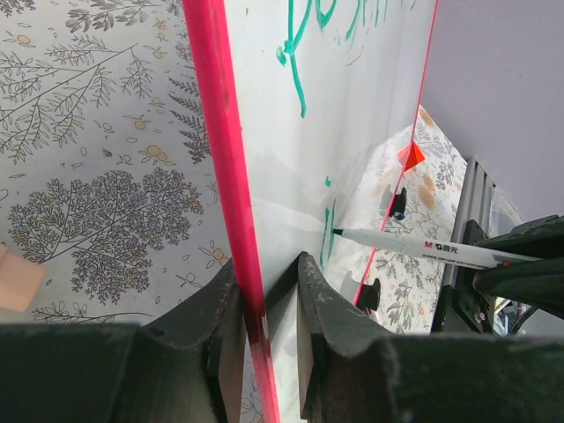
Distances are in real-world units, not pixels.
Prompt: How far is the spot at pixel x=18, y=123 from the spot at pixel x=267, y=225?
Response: 221 millimeters.

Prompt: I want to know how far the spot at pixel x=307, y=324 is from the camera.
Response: 96 millimeters.

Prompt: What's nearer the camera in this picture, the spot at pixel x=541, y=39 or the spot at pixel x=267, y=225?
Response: The spot at pixel x=267, y=225.

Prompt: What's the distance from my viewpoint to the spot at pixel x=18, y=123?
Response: 240 millimeters.

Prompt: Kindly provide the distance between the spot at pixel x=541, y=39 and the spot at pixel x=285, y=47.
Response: 716 millimeters.

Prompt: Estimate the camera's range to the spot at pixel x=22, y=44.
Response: 266 millimeters.

